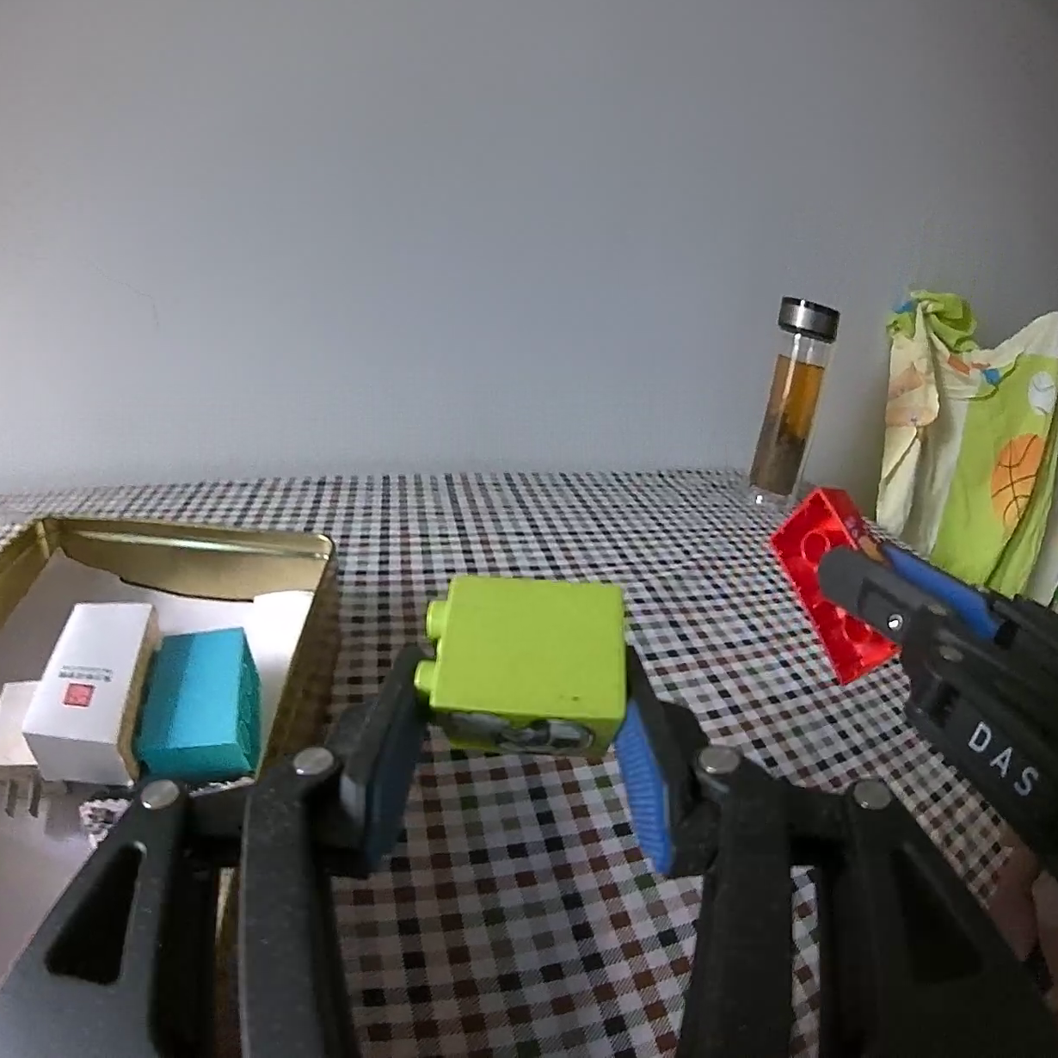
Question: If the red block seen at (824, 524) and the lime green toy block seen at (528, 671) swapped places, which way would the lime green toy block seen at (528, 671) have to move across the image, right or left?
Answer: right

Question: To start with the leftmost of the two items in the image, which should the arm pick up, the lime green toy block seen at (528, 671) or the teal block seen at (198, 726)?
Answer: the teal block

Question: Were the red block seen at (824, 524) exchanged with an item placed at the very middle of the picture, in which direction, right or left, would the item be carried?
Answer: right

Question: After mirroring the image left-to-right, which would appear higher, the teal block seen at (198, 726) or the red block seen at (824, 524)?
Answer: the red block

